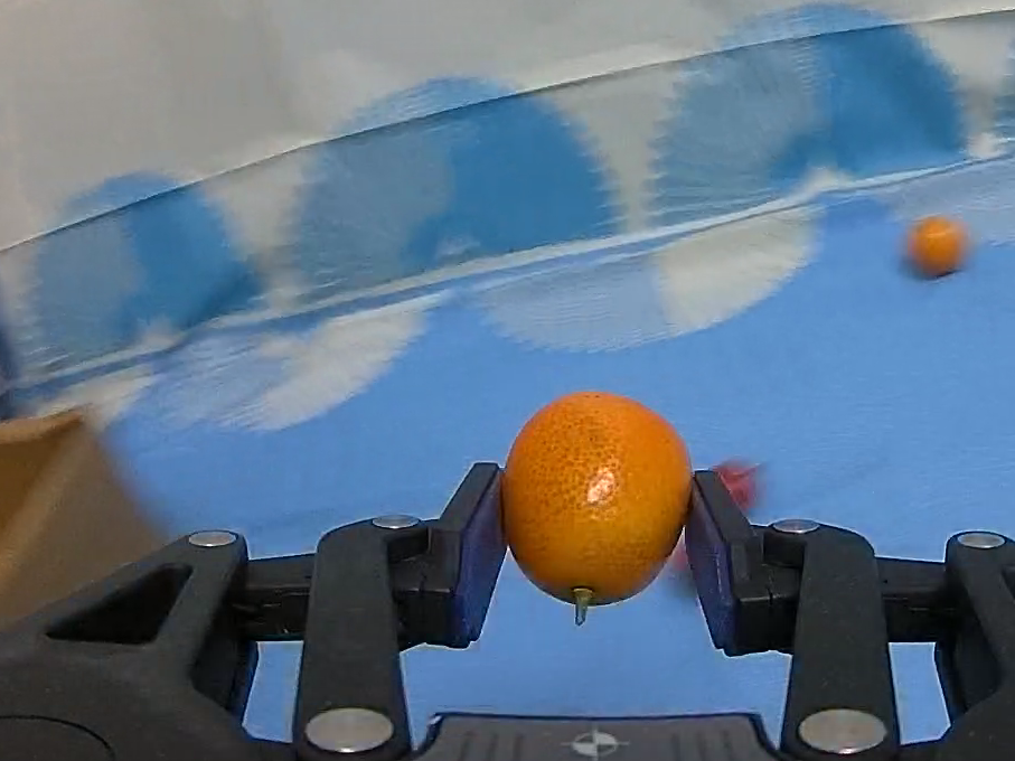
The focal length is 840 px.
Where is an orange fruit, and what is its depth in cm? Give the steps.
Pixel: (595, 488)
Edges: (534, 582), (652, 411)
Apparent span = √((652 - 534)² + (582 - 411)²) = 208 px
Physical span ≈ 3.3 cm
Distance from the camera = focal length × physical span / apparent span = 840 × 3.3 / 208 = 13.3 cm
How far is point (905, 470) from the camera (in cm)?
39.1
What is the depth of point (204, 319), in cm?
68.7
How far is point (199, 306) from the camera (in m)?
0.683
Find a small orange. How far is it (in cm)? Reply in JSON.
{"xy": [938, 241], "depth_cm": 51.4}
